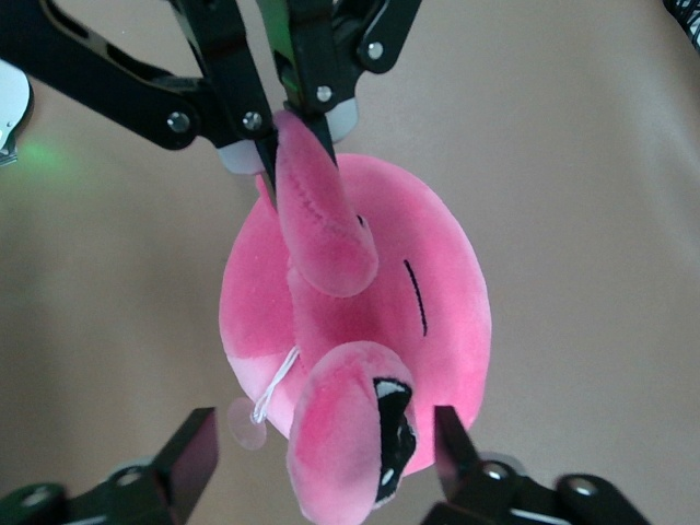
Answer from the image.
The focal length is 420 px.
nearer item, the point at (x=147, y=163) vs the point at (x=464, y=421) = The point at (x=464, y=421).
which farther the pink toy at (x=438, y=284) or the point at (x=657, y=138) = The point at (x=657, y=138).
